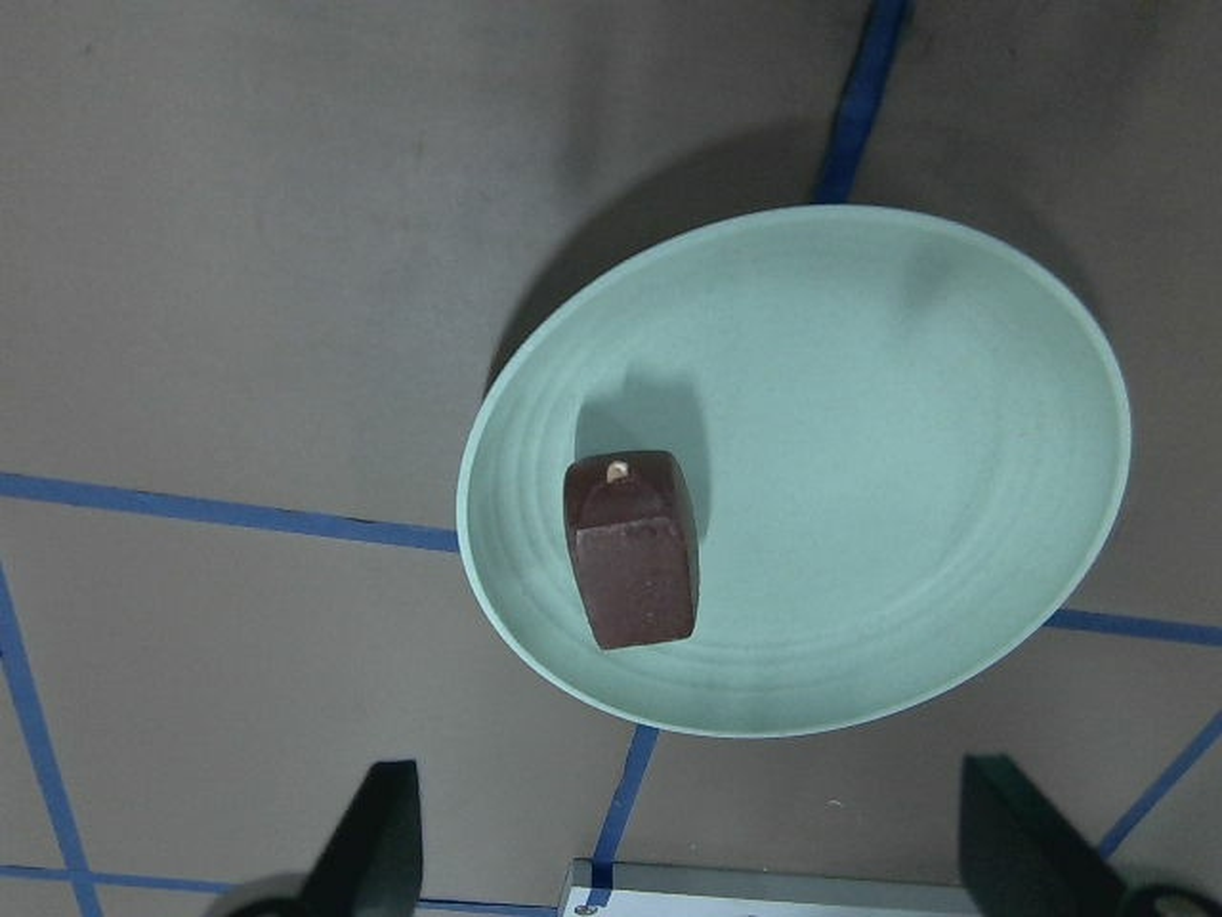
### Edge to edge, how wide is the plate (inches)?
7.5 inches

